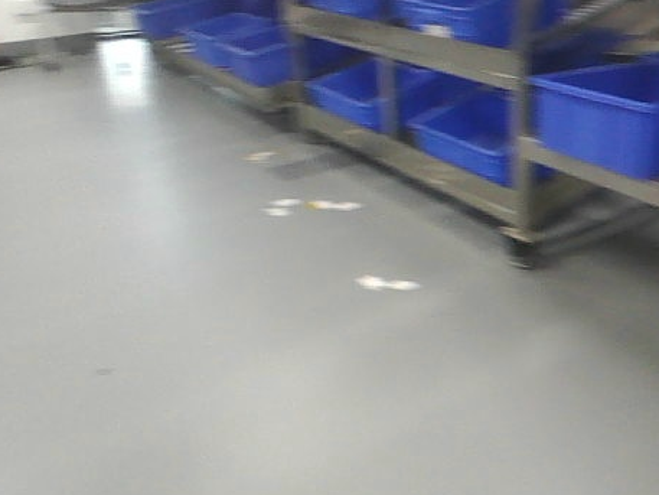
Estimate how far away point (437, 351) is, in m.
1.674
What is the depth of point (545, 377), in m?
1.561
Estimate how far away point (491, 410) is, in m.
1.464
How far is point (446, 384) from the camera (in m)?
1.549
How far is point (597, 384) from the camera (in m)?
1.544
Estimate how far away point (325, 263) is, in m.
2.087
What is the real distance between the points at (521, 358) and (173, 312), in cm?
93.8
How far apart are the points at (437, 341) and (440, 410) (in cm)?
26.8
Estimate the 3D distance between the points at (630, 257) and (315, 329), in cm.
91.7
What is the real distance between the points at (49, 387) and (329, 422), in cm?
64.1
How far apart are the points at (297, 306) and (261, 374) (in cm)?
30.5
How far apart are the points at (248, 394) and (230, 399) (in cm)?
4.0
